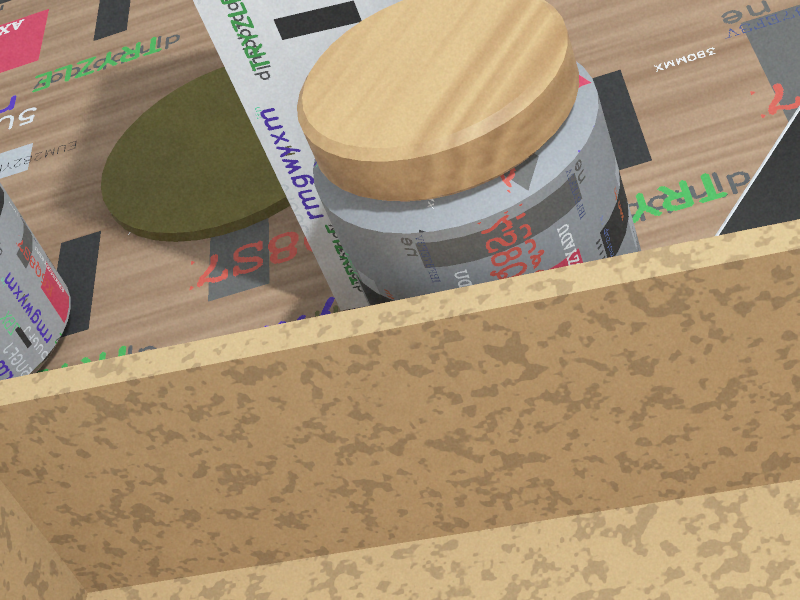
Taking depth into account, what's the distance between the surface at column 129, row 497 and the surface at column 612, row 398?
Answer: 4.8 inches
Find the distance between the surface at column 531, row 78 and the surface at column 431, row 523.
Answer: 4.6 inches
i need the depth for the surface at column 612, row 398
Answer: 12.8 inches
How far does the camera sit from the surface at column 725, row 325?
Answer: 12.1 inches
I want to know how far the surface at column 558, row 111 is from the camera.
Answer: 12.3 inches
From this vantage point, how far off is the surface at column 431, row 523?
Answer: 14.1 inches
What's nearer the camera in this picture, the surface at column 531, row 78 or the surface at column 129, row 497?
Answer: The surface at column 531, row 78
